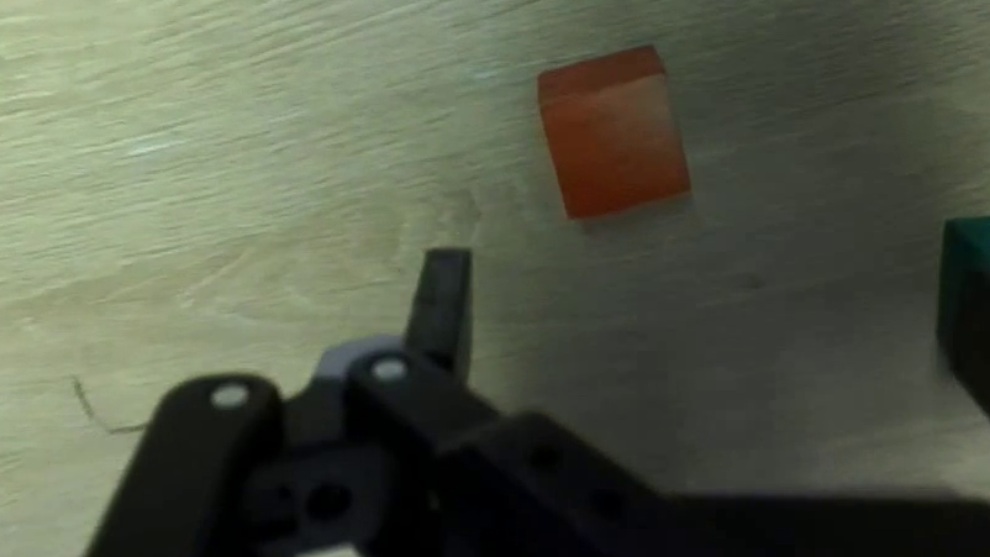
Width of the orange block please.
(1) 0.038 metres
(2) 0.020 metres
1
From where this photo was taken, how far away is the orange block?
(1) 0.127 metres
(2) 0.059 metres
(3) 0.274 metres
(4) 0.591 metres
3
